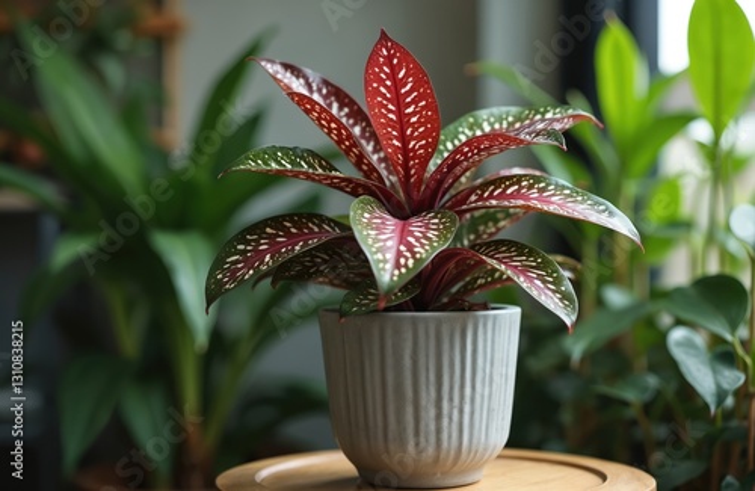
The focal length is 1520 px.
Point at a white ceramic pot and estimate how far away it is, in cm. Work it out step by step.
Pixel: (422, 393)
Opposite edges: (329, 402), (512, 381)
Apparent size = sqrt((512 - 329)**2 + (402 - 381)**2) = 184 px
True size ~ 12.6 cm
Distance = focal length * true size / apparent size = 1520 * 12.6 / 184 = 104.1 cm
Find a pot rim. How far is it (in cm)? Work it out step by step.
Pixel: (434, 311)
Opposite edges: (320, 313), (520, 310)
Apparent size = sqrt((520 - 320)**2 + (313 - 310)**2) = 200 px
True size ~ 14.3 cm
Distance = focal length * true size / apparent size = 1520 * 14.3 / 200 = 108.7 cm
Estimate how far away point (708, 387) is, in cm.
113.1
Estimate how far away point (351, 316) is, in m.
1.042
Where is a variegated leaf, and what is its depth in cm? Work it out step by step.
Pixel: (544, 201)
Opposite edges: (453, 197), (630, 221)
Apparent size = sqrt((630 - 453)**2 + (221 - 197)**2) = 179 px
True size ~ 12.2 cm
Distance = focal length * true size / apparent size = 1520 * 12.2 / 179 = 103.6 cm
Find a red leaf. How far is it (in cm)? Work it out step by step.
Pixel: (402, 112)
Opposite edges: (384, 32), (417, 198)
Apparent size = sqrt((417 - 384)**2 + (198 - 32)**2) = 169 px
True size ~ 11.7 cm
Distance = focal length * true size / apparent size = 1520 * 11.7 / 169 = 105.2 cm
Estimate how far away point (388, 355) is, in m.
1.041
